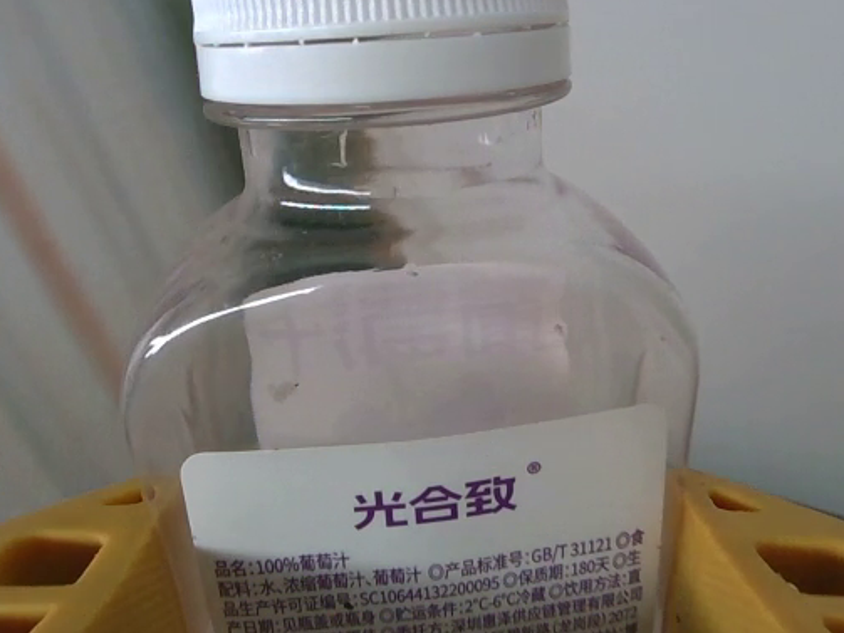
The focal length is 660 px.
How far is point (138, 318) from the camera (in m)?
0.889
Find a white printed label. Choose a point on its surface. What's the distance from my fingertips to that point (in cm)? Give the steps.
Where the fingertips would meet: at (435, 501), depth ~ 9.4 cm
White printed label: at (425, 544), depth ~ 6.8 cm
Forward = object depth - fingertip depth = 6.8 - 9.4 = -2.6 cm
Right of the fingertips ~ -0.1 cm
Down from the fingertips ~ -0.5 cm
Distance = sqrt(forward**2 + right**2 + down**2) = sqrt((-2.6)**2 + (-0.1)**2 + (-0.5)**2) = 2.6 cm
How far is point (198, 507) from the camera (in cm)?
6.8
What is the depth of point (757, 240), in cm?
58.3
